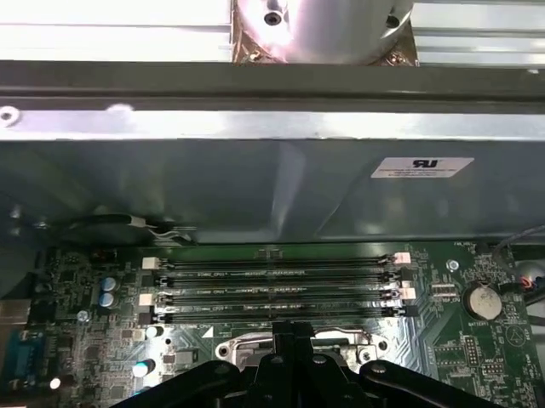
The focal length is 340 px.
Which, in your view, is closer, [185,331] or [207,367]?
[207,367]

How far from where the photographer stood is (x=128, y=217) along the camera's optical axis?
16.7cm

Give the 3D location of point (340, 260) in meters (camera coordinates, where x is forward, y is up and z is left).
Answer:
(0.215, -0.033, -0.043)

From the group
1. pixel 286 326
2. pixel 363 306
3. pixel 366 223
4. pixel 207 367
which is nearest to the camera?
pixel 207 367

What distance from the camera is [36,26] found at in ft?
0.919

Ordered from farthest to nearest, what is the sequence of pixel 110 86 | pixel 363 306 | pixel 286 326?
pixel 363 306, pixel 286 326, pixel 110 86

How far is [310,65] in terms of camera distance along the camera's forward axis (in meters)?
0.075

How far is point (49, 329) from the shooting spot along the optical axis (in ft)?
0.643

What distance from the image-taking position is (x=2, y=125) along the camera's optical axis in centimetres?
6.9

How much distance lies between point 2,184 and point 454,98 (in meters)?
0.148

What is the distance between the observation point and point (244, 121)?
72 mm

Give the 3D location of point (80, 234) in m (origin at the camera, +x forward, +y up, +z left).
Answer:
(0.180, -0.014, 0.103)

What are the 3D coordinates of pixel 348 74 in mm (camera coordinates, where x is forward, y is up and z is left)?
(76, 30, -17)

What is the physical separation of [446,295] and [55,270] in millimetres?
246

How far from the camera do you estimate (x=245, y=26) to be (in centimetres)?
28.2

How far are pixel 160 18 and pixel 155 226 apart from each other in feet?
0.689

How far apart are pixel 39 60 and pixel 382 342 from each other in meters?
0.210

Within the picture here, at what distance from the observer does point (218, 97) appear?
7.4 cm

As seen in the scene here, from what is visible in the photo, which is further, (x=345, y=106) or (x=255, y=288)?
(x=255, y=288)

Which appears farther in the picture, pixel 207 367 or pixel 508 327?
pixel 508 327

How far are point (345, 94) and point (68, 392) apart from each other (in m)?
0.215

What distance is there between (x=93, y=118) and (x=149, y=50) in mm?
254

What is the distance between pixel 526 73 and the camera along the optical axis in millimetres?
79
